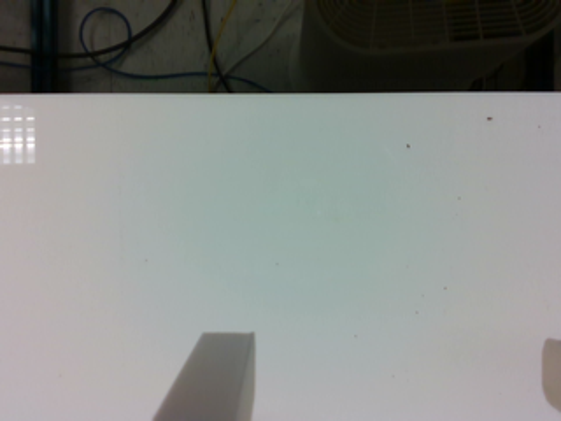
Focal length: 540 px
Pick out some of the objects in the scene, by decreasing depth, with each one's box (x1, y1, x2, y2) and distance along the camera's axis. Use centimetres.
black cable: [202, 0, 233, 93]; 124.4 cm
black cable: [0, 0, 179, 60]; 124.1 cm
beige plastic fan: [291, 0, 561, 91]; 81.5 cm

